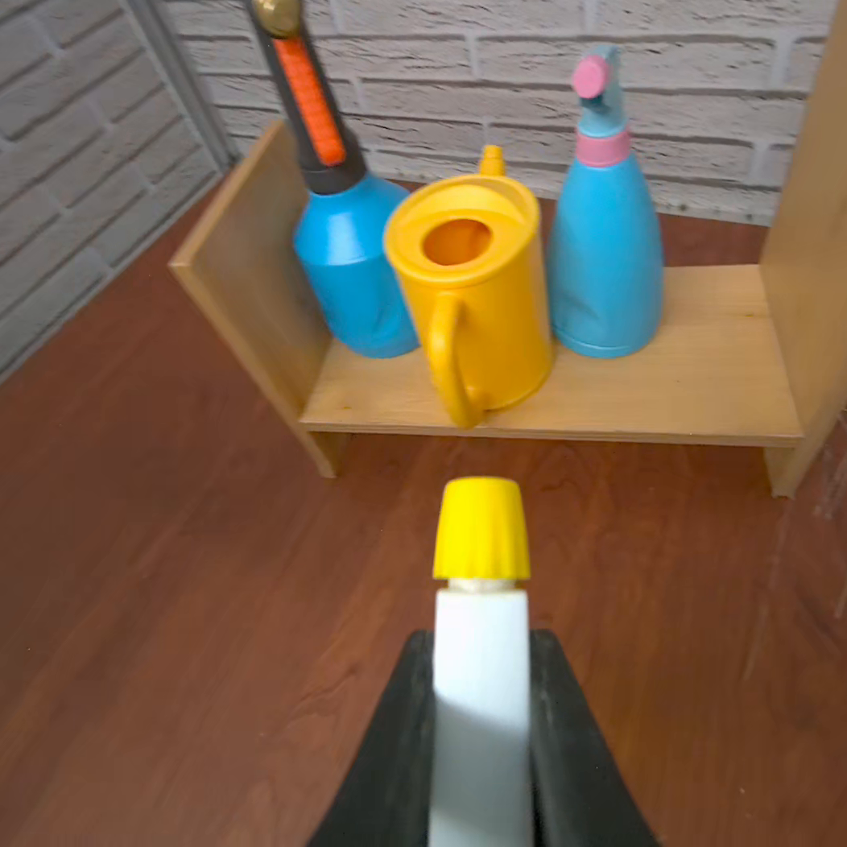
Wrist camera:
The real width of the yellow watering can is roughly 86 mm.
